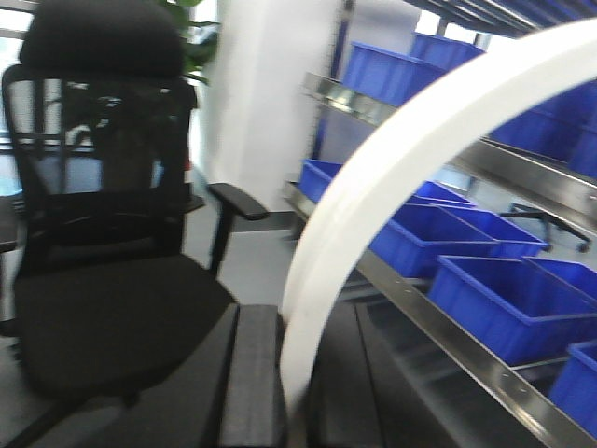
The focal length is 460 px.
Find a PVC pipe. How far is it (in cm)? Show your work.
Location: (392, 158)
Endpoints: (286, 323), (554, 27)
Apparent span = √((554 − 286)² + (323 − 27)²) = 399 px
True span ≈ 7.1 cm
Distance from the camera = focal length × true span / apparent span = 460 × 7.1 / 399 = 8.2 cm
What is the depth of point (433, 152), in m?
0.079
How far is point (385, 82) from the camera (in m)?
1.631
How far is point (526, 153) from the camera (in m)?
1.473
